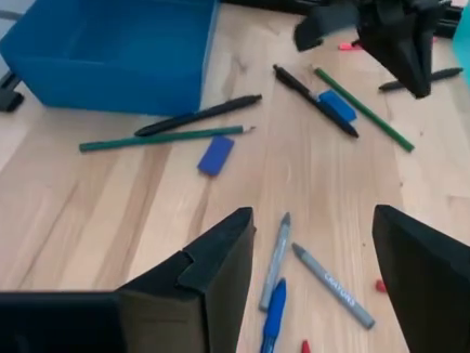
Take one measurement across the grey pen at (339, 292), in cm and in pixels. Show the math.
Real span ≈ 8.6 cm
Opposite edges: (292, 246), (372, 325)
Span in pixels = √((372 − 292)² + (325 − 246)²) = 112 px
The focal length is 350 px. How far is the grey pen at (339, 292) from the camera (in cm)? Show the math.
Distance from the camera = focal length × real span ÷ span in pixels = 350 × 8.6 ÷ 112 = 26.9 cm
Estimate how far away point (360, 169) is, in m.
0.364
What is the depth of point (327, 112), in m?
0.404
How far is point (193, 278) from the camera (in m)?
0.062
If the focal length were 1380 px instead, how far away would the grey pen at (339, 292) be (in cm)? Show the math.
Distance from the camera = focal length × real span ÷ span in pixels = 1380 × 8.6 ÷ 112 = 106.0 cm
